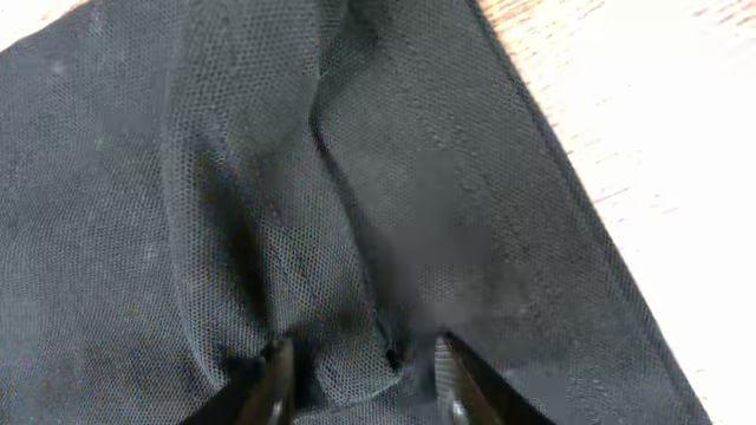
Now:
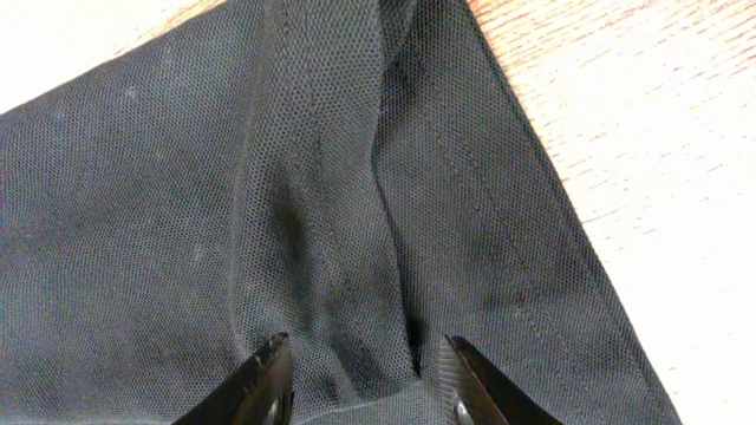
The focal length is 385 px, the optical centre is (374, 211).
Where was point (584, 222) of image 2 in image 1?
[595, 201]
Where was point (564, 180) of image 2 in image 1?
[568, 152]
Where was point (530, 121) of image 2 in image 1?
[526, 84]
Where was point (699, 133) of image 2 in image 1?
[727, 90]
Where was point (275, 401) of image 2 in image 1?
on the gripper
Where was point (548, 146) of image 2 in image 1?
[548, 114]
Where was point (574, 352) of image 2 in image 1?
[589, 352]
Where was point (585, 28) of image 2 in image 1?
out of view
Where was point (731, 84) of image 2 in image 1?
out of view
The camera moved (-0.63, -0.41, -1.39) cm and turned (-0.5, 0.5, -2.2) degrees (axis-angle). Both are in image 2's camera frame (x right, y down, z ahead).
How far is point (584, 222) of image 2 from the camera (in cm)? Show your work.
Match in image 1: (595, 201)
Lens distortion: small
Without the rotation = (595, 201) rotated by (0.5, -0.5, 2.2) degrees = (591, 206)
Shift in y = 206 - 222 = -16 px
Pixels from centre = 206 - 211 = -5 px
Depth = (focal length * move down - pixels from centre * move ahead) / shift = (385 * (-0.41) - (-5) * (-1.39)) / (-16) = (-157.85 - 6.95) / (-16) = -164.8 / (-16) = 10.3 cm
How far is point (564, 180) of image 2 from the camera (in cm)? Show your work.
Match in image 1: (568, 152)
Lens distortion: small
Without the rotation = (568, 152) rotated by (0.5, -0.5, 2.2) degrees = (566, 156)
Shift in y = 156 - 180 = -24 px
Pixels from centre = 156 - 211 = -55 px
Depth = (focal length * move down - pixels from centre * move ahead) / shift = (385 * (-0.41) - (-55) * (-1.39)) / (-24) = (-157.85 - 76.45) / (-24) = -234.3 / (-24) = 9.8 cm
